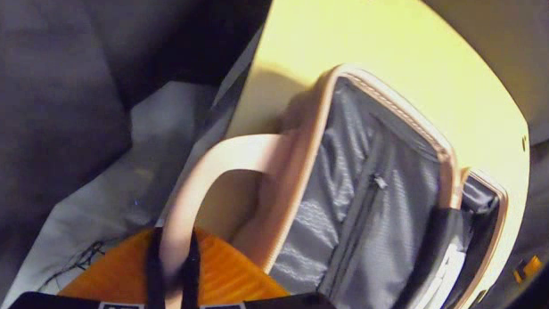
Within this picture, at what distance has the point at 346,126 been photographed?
0.256 meters

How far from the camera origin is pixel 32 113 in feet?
0.955

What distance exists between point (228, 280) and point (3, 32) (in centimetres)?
33.8

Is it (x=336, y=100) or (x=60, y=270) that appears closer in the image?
(x=336, y=100)

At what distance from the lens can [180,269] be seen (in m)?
0.108

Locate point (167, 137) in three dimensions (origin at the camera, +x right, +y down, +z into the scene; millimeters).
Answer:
(-339, -57, 872)

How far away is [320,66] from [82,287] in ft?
1.125

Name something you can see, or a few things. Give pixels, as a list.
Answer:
- suitcase handle (205, 178)

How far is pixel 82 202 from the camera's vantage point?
0.745 metres

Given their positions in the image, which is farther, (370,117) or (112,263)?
(370,117)

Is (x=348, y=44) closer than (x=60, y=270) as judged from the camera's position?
Yes

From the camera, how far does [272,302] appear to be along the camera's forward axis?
77 millimetres

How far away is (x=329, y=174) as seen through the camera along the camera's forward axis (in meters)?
0.257

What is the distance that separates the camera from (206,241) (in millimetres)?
126

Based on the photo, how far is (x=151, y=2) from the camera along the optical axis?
0.393 meters

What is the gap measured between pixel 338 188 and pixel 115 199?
76.7 centimetres

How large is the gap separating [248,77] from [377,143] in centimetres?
15.8

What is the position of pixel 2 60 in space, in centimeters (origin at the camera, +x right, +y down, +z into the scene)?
(-29.4, -10.9, 19.4)
